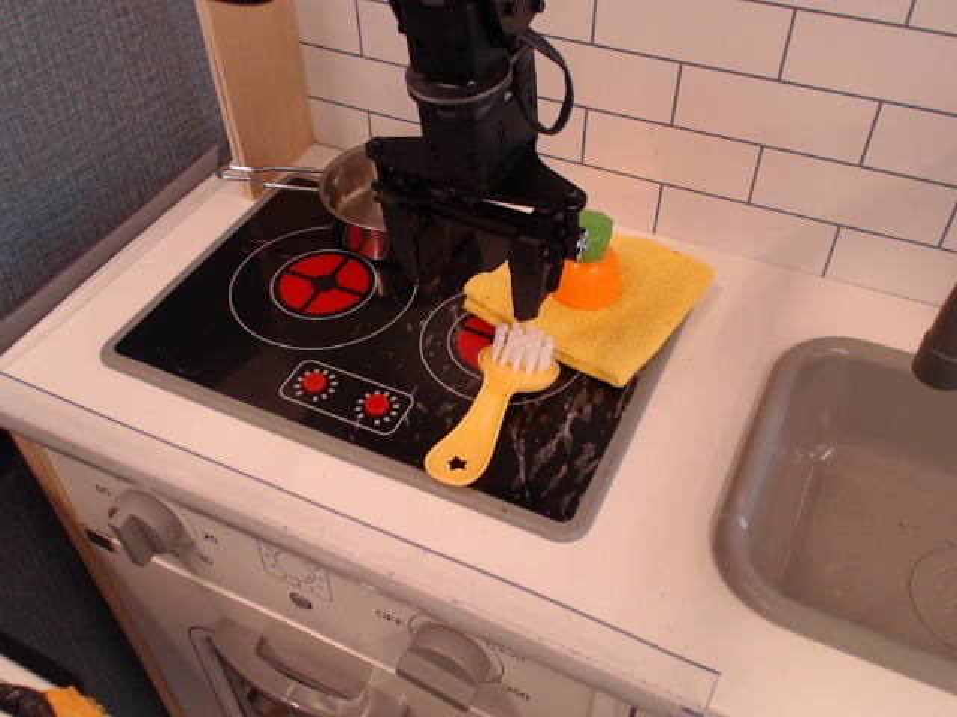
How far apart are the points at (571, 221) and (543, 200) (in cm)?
1.5
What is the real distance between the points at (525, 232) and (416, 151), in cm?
6.2
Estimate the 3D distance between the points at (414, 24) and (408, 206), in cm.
8.9
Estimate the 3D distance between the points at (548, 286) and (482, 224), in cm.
4.3
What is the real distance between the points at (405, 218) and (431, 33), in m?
0.094
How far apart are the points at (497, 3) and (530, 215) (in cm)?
8.8
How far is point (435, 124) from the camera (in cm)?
35.1
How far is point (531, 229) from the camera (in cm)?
36.7
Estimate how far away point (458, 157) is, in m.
0.357
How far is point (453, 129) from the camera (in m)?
0.348
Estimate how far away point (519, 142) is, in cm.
37.4
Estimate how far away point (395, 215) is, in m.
0.399
